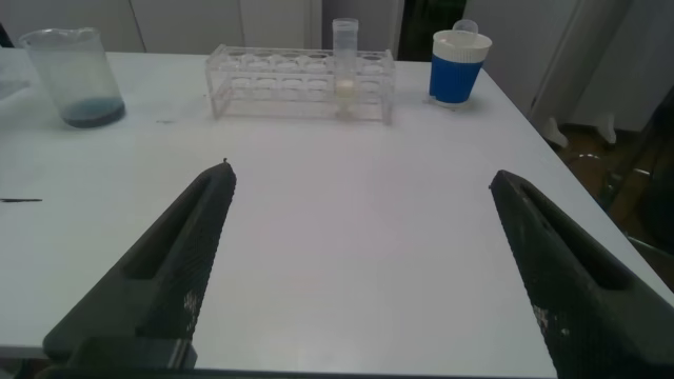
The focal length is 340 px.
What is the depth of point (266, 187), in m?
0.35
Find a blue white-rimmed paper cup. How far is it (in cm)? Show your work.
Location: (457, 61)
Opposite edges: (457, 106), (462, 31)
Apparent size = √((462 − 457)² + (106 − 31)²) = 75 px
Actual size ≈ 10.0 cm
Distance = focal length × actual size ÷ apparent size = 340 × 10.0 ÷ 75 = 45.3 cm
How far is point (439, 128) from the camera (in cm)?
45.0
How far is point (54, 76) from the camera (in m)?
0.39
